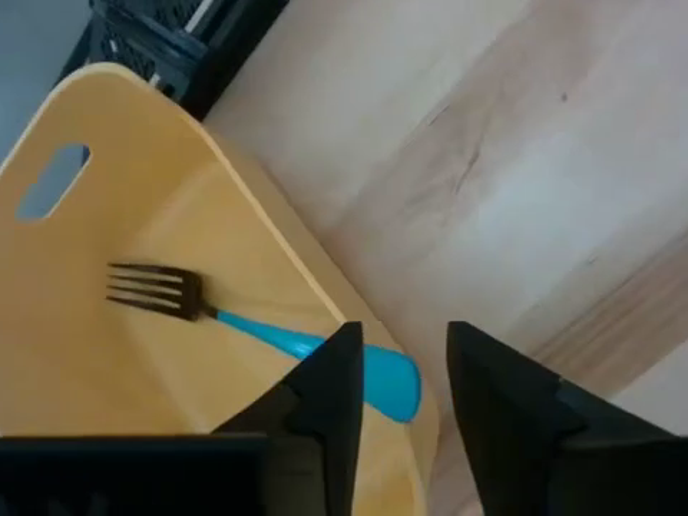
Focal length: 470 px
Say the depth of the point at (172, 218). Answer in centimeters. approx. 24.6 cm
Say the depth of the point at (102, 103). Answer in centimeters. approx. 18.7 cm
Say the depth of the point at (155, 349). Answer in centimeters. approx. 25.3 cm
Say the depth of the point at (440, 106). Answer in centimeters. approx. 19.3 cm
Say the depth of the point at (138, 218). Answer in centimeters. approx. 24.7 cm
Say the depth of the point at (244, 45). Answer in centimeters. approx. 22.8 cm
For this image, determine the depth of the point at (359, 65). Answer in centimeters. approx. 20.8 cm
